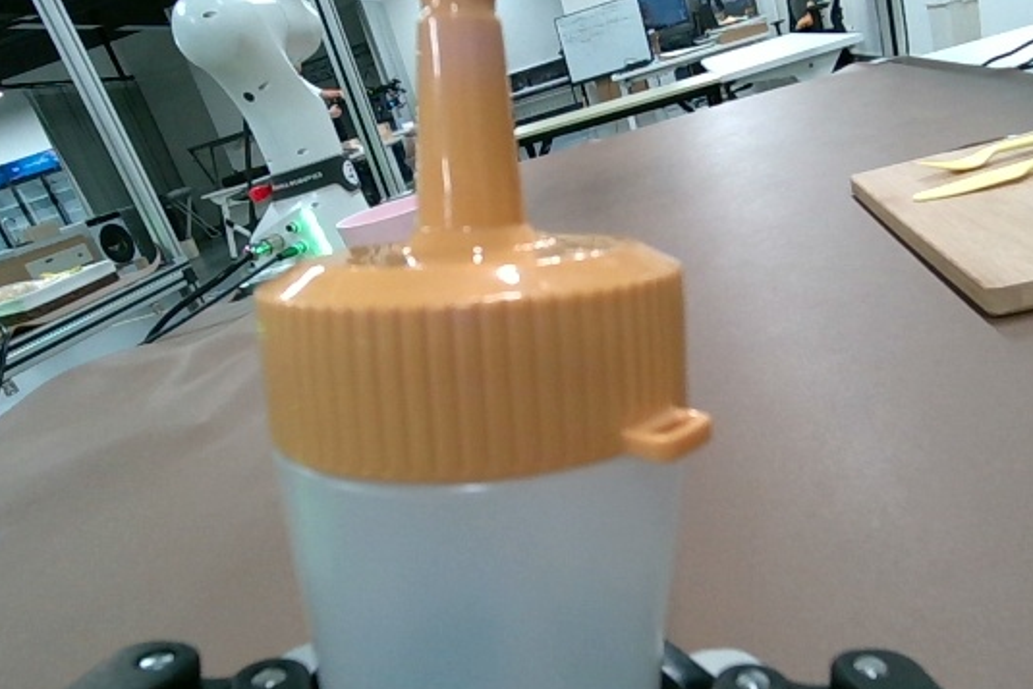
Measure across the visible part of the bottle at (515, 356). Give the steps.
Real span ≈ 5.1 cm
Endpoints: (266, 398), (683, 329)
Apparent span = √((683 - 266)² + (398 - 329)²) = 423 px
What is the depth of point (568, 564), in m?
0.09
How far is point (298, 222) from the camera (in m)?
1.08
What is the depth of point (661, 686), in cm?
11.5
